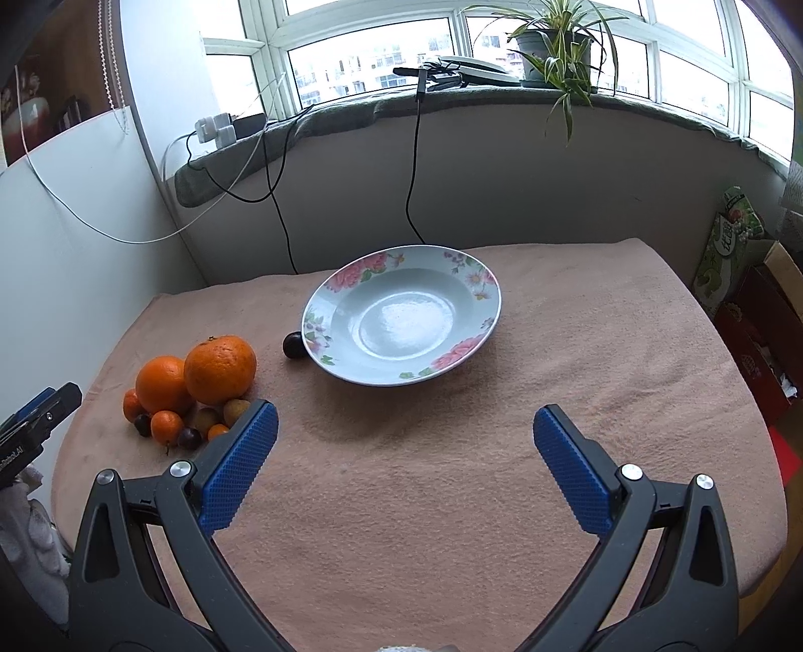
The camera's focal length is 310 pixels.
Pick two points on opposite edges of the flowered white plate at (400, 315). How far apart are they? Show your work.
Real size ≈ 17.4 cm
Edge pixels: (306, 347), (497, 284)
Size in the image = √((497 − 306)² + (347 − 284)²) = 201 px
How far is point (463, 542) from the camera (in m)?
0.143
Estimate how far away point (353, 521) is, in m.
0.163
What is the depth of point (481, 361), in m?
0.245
